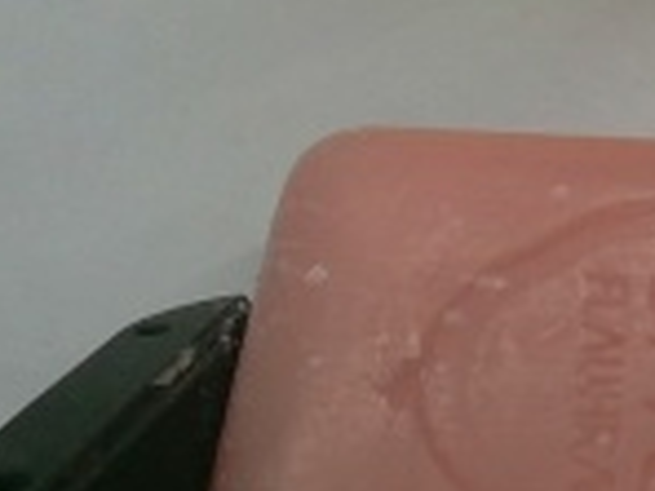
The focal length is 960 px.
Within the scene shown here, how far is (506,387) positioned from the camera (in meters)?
0.073

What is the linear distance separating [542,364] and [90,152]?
8.0cm

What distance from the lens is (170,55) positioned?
140mm

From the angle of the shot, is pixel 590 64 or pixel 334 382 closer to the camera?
pixel 334 382

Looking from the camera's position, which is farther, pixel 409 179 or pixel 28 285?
pixel 28 285

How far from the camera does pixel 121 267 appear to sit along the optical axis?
4.94 inches

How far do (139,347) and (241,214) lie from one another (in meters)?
0.040

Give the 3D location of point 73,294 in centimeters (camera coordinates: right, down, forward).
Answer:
(-2.9, 0.6, 12.5)

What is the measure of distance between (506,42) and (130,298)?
57 millimetres

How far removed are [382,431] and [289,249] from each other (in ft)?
0.062

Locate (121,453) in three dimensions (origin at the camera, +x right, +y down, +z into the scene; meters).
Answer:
(-0.014, 0.015, 0.073)

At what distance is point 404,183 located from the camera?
8.3cm

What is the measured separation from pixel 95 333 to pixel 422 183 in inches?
2.15

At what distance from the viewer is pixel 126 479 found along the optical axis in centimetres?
7.3

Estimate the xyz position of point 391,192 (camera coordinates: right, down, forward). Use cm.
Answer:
(0.6, -0.5, 8.3)

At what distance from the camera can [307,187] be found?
8.7 centimetres

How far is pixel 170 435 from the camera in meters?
0.078

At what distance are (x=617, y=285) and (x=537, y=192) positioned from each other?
1.1 cm

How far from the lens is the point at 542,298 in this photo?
0.075 m

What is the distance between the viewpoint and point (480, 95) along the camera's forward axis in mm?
124
